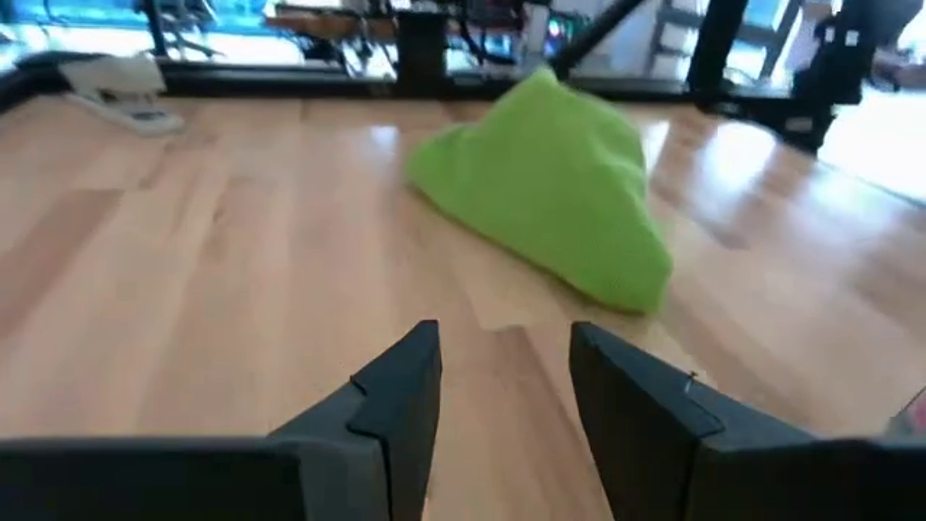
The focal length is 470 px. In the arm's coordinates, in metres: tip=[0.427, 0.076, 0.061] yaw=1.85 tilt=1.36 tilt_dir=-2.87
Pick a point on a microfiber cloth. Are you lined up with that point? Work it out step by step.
Microfiber cloth: at (531, 172)
Going straight down, the gripper lands at: (491, 508)
Gap right in the picture ≈ 0.025 m
Gap up in the picture ≈ 0.161 m
Picture right, in the arm's axes = (cos(yaw), sin(yaw)) = (cos(1.85), sin(1.85)) = (-0.276, 0.961)
Picture up, in the arm's axes = (-sin(yaw), cos(yaw)) = (-0.961, -0.276)
Move = gap right × picture right + gap up × picture up = 0.025 × (-0.276, 0.961) + 0.161 × (-0.961, -0.276) = (-0.162, -0.020) m
New position = tip + move = (0.427, 0.076) + (-0.162, -0.020) = (0.265, 0.056) m
Length of the move = √((-0.162)² + (-0.020)²) = 0.163 m
Lined up (within 0.02 m)? 0.163 ≥ 0.02, so no
